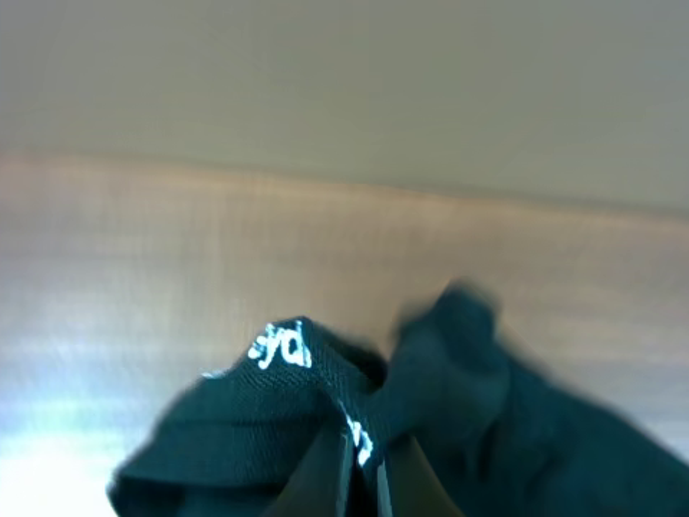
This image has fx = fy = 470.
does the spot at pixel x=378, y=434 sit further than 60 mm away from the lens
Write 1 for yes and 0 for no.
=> 1
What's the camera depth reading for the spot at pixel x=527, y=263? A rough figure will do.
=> 441 mm
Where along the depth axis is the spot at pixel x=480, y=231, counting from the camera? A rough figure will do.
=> 456 mm
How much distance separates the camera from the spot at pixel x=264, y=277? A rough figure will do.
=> 407 mm
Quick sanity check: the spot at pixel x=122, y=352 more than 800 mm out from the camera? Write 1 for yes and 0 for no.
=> 0
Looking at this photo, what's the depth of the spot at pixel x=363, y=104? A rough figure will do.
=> 399 mm
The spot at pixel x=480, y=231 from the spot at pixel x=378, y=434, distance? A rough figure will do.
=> 403 mm
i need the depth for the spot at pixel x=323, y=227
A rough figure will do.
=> 441 mm
